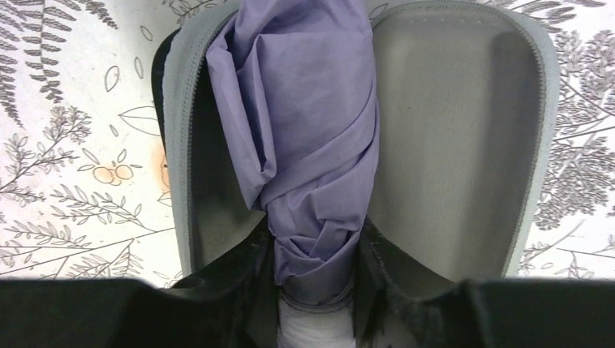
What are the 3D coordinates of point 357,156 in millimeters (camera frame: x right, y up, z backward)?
(14, 5, -97)

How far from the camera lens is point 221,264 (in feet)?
0.291

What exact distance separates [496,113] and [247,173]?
0.098 m

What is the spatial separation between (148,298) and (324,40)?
2.81 inches

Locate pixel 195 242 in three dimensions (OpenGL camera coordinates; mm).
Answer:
(-36, -22, -115)

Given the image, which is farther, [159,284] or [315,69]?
[159,284]

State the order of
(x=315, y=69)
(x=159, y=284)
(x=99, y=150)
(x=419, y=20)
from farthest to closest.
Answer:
1. (x=159, y=284)
2. (x=99, y=150)
3. (x=419, y=20)
4. (x=315, y=69)

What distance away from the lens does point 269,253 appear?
0.328ft

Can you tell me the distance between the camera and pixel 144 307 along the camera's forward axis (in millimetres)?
35

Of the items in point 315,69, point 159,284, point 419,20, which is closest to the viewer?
point 315,69

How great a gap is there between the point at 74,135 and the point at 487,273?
0.196 m

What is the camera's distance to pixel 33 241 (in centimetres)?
19.2

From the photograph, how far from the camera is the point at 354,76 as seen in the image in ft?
0.292

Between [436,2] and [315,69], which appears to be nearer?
[315,69]

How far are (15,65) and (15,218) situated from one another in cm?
8.2

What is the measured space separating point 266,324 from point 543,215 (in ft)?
0.585

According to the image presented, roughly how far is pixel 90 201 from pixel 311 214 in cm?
14.0

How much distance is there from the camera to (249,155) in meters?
0.092

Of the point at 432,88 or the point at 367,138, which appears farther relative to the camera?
the point at 432,88

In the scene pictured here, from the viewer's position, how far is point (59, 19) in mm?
144

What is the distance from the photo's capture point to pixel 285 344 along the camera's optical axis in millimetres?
113

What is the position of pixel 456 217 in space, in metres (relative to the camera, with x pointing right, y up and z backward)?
(0.065, -0.019, -0.151)

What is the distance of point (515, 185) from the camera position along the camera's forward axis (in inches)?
5.15
